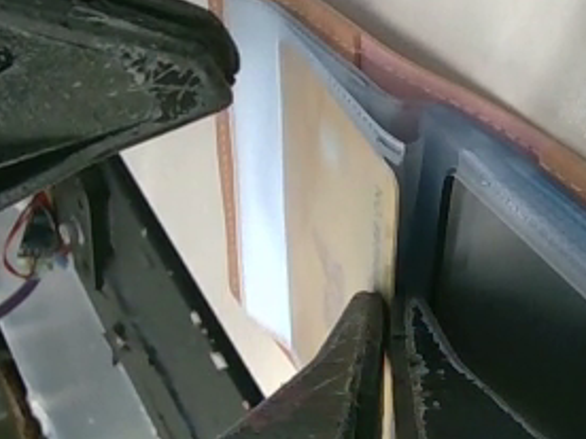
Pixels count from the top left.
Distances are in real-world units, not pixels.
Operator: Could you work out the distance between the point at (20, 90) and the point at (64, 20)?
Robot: 1.6 cm
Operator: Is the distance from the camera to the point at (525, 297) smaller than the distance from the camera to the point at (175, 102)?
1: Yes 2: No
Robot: 1: Yes
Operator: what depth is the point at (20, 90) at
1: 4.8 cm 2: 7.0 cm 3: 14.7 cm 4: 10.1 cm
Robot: 3: 14.7 cm
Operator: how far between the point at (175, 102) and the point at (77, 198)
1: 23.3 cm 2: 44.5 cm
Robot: 1: 23.3 cm
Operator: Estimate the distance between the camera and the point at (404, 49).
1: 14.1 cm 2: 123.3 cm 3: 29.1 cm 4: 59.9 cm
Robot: 1: 14.1 cm
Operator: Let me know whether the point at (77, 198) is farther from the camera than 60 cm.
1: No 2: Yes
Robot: 1: No
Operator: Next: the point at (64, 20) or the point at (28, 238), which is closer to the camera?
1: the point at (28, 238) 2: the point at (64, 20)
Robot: 2: the point at (64, 20)
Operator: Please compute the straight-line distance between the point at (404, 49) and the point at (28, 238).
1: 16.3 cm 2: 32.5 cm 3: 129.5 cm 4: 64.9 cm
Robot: 2: 32.5 cm
